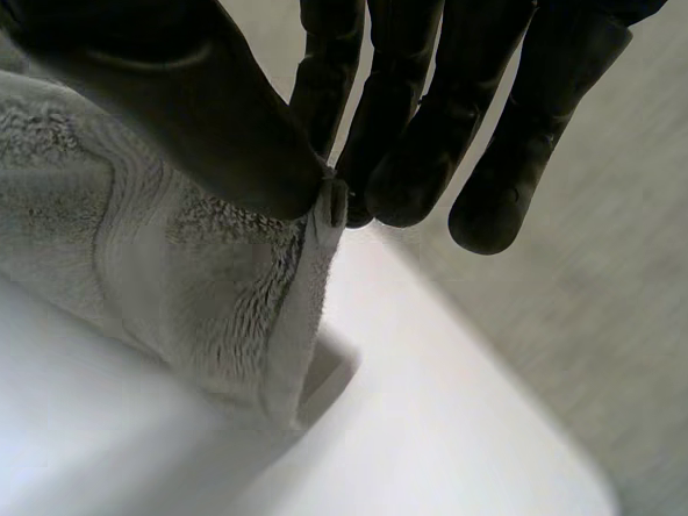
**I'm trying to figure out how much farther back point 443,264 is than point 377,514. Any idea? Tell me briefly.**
Point 443,264 sits deeper in the scene than point 377,514, by 338 millimetres.

